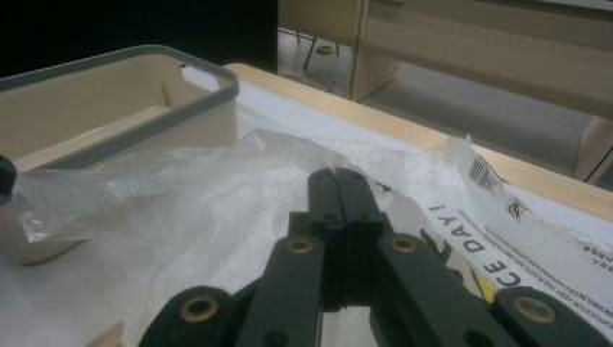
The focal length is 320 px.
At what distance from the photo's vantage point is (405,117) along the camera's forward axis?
72.67 inches

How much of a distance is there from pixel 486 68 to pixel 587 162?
0.628m

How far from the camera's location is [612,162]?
127.7 cm

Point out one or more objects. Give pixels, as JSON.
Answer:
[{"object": "bag", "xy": [217, 195]}]

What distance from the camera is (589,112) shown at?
1.266 metres

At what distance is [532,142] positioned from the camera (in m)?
1.705

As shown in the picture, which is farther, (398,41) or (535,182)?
(398,41)

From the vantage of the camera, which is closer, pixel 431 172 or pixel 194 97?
pixel 431 172

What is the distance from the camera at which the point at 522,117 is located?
1913 millimetres

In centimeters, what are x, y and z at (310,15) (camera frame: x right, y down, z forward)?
(2.4, -91.6, 180.8)

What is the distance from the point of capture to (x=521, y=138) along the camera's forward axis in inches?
68.28

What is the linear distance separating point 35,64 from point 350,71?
1414 mm

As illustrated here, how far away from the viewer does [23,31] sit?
0.867 m

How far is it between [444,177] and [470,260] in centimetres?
9.0

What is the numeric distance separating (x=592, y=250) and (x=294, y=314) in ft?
0.802

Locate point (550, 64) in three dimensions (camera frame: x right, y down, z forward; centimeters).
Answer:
(98.5, -44.2, 125.8)

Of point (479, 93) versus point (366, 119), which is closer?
point (366, 119)

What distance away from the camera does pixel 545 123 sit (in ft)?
6.148
